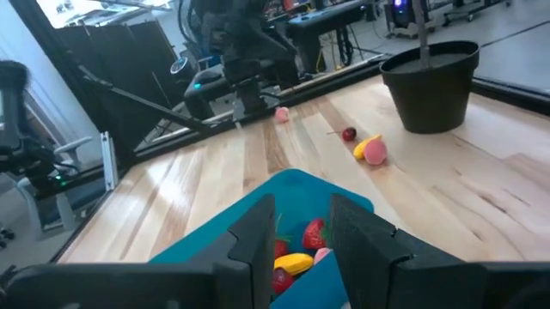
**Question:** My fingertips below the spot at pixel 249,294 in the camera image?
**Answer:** No.

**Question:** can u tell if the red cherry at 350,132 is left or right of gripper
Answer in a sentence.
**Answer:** The red cherry at 350,132 is positioned to the gripper's right.

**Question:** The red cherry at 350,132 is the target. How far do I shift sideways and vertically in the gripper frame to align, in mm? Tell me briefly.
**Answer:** It's 109 mm to the right and 69 mm down.

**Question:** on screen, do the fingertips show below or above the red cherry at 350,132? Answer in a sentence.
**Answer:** The fingertips appear below the red cherry at 350,132 in the photo.

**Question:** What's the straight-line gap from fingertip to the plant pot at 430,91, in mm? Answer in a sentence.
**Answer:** The distance from the fingertips to the plant pot at 430,91 is 326 mm.

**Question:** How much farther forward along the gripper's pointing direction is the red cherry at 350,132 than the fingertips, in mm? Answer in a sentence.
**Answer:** To be level with the red cherry at 350,132, the gripper must still advance 342 mm.

